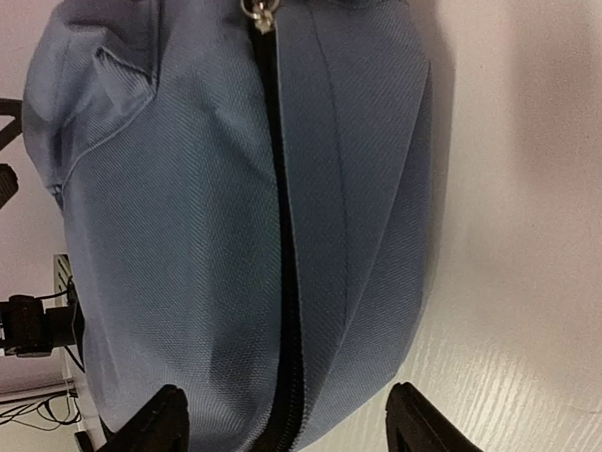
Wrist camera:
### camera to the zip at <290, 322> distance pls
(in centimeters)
10.3 centimetres

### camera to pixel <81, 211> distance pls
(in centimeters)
13.6 centimetres

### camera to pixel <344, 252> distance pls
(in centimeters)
10.8 centimetres

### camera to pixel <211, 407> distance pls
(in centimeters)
10.3 centimetres

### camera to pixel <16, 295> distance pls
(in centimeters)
37.2 centimetres

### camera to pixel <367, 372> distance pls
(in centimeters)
13.3 centimetres

